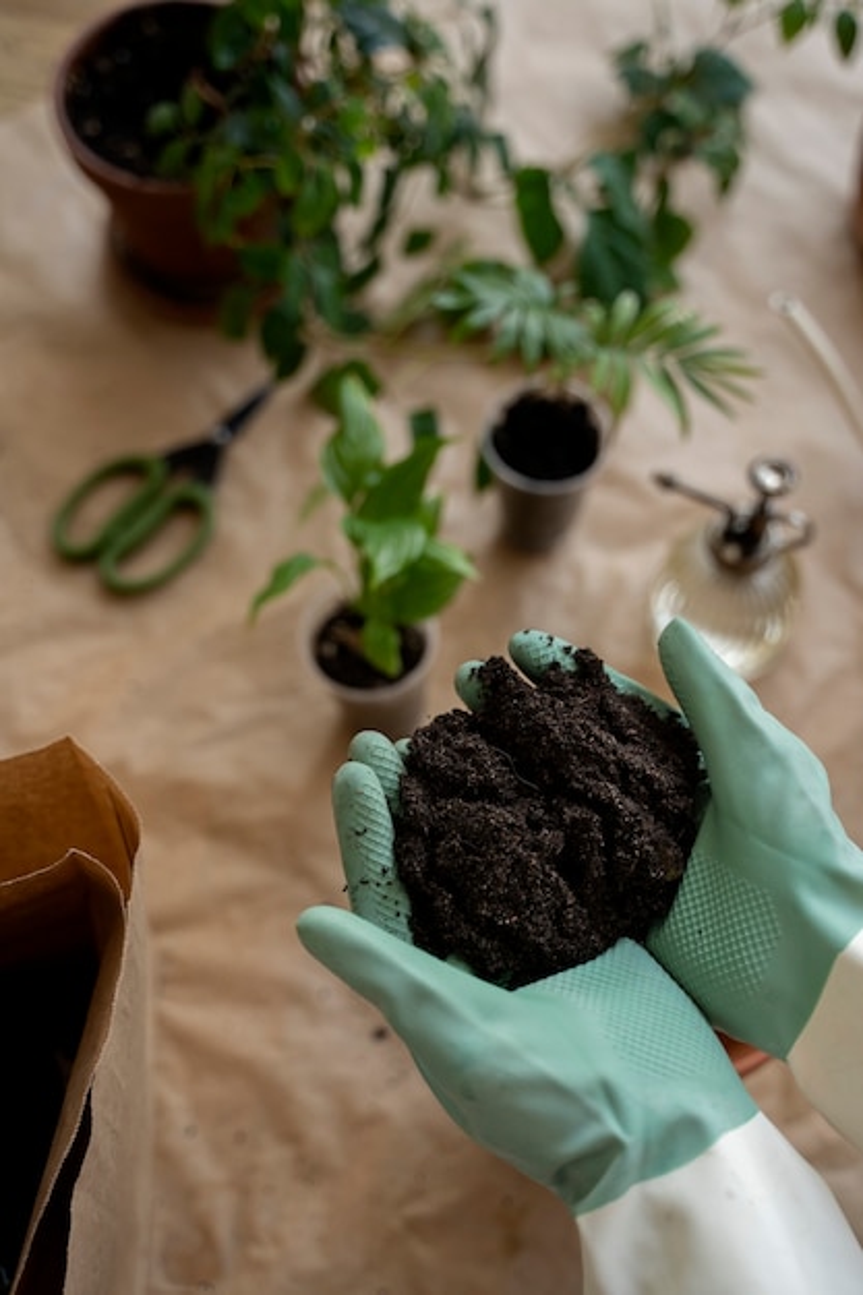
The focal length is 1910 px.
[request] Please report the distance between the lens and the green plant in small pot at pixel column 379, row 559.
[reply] 960mm.
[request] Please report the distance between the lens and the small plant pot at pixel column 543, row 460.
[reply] 1129mm.
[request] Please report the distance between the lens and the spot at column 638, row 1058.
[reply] 809mm.
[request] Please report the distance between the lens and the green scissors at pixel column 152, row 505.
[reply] 1172mm.
